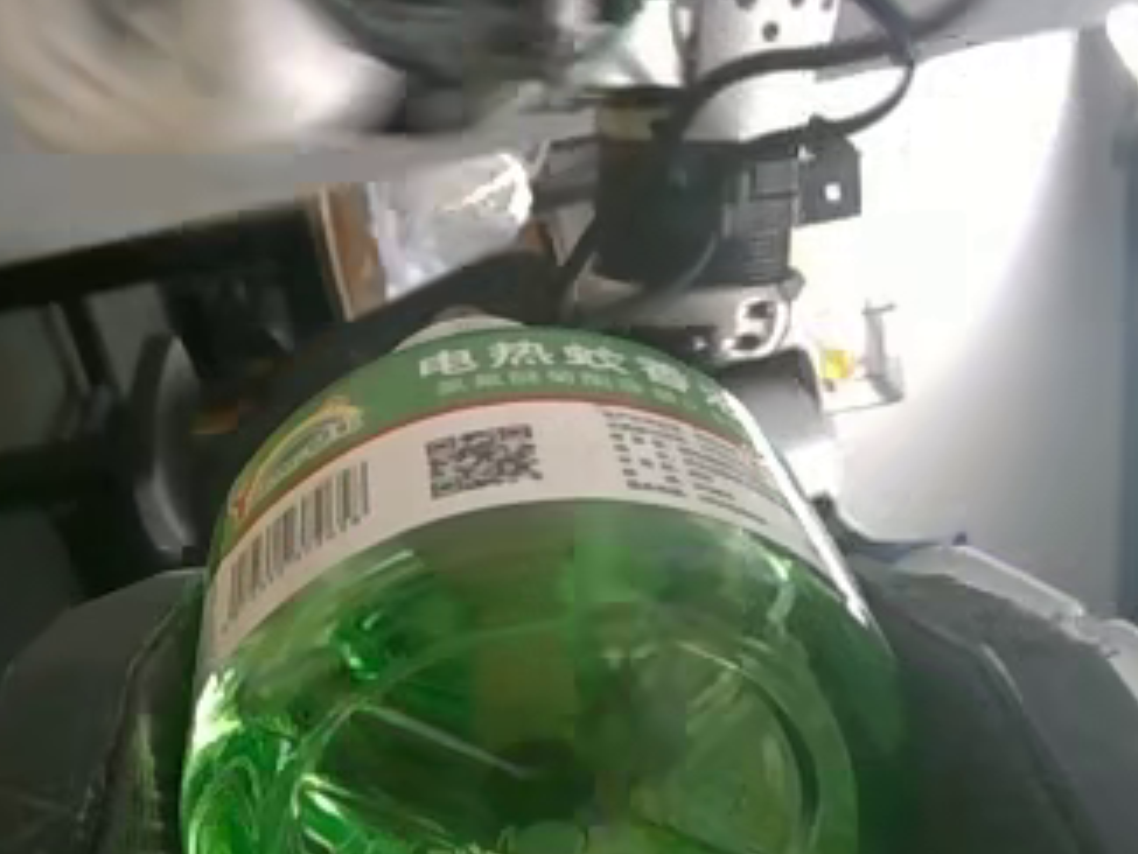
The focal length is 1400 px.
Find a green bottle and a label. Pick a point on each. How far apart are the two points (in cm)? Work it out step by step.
Green bottle: pixel (551, 736), depth: about 8.2 cm
Label: pixel (488, 418), depth: about 8.4 cm
Difference across the image: about 1.9 cm
Depth difference = 8.4 - 8.2 = 0.2 cm
Total distance = sqrt(difference across the image^2 + depth difference^2) = sqrt(1.9^2 + 0.2^2) = 1.9 cm
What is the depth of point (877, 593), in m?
0.09
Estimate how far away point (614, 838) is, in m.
0.09
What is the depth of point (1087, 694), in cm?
7.2
